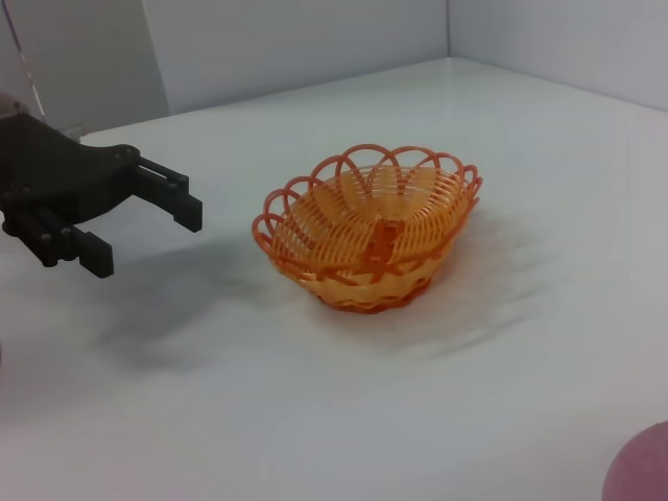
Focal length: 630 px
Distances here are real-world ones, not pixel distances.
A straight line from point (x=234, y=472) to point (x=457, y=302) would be 0.150 meters long.
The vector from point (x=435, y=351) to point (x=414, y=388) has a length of 0.029 meters.
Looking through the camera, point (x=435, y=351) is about 0.307 meters away.
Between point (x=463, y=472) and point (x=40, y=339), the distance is 0.250 meters.
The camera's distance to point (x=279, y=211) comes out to 0.476 meters.
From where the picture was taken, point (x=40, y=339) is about 0.361 meters away.
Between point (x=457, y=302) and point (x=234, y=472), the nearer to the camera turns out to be point (x=234, y=472).
